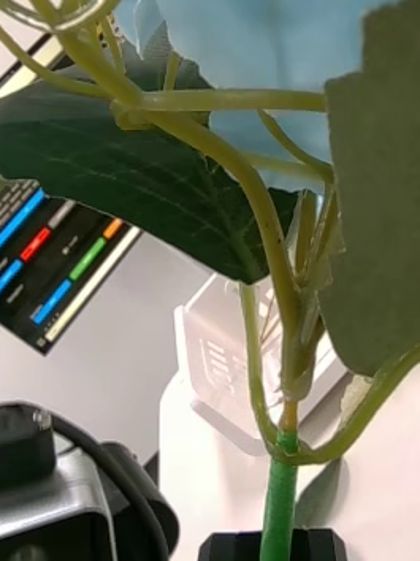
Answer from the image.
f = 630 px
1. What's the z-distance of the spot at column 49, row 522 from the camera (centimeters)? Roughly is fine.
~15 centimeters.
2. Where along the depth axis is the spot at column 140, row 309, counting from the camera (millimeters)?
~2636 millimeters.
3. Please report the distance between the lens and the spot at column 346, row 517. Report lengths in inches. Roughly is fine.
~21 inches.
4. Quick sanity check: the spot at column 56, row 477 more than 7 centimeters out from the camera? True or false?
True.
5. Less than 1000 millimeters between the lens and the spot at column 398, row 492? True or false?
True.
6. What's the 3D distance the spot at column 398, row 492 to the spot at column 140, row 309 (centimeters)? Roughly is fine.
~219 centimeters.
